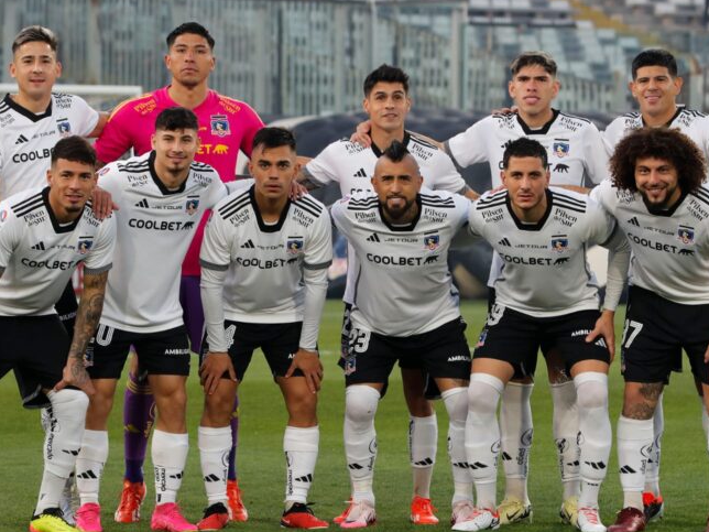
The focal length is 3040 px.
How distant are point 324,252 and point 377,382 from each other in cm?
69

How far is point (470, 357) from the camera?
1502 cm

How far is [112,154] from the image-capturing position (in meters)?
15.7

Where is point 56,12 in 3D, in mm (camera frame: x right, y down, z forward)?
(-5826, -4953, 59395)

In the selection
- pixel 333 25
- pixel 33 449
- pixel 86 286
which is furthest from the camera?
pixel 333 25

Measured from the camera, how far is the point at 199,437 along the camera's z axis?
14.6m

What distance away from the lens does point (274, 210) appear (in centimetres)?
1447

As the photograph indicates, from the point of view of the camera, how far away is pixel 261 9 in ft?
203

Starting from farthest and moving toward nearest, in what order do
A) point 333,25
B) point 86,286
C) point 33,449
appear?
1. point 333,25
2. point 33,449
3. point 86,286

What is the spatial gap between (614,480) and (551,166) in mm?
2599

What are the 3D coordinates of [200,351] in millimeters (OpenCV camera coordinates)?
(-758, 424, 14991)

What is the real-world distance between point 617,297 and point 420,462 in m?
1.26

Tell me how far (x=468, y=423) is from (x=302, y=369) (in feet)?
2.88

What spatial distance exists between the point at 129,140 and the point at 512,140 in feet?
6.82

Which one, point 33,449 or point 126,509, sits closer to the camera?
point 126,509

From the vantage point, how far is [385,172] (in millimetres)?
14180

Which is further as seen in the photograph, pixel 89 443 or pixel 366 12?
pixel 366 12

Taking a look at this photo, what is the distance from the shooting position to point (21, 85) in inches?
590

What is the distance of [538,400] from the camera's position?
2538 cm

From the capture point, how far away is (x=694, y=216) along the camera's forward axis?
13.6 metres

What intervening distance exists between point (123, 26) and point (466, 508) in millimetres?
46277

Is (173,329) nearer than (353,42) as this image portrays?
Yes

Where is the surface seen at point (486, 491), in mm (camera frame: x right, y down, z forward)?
(614, 1053, 14166)
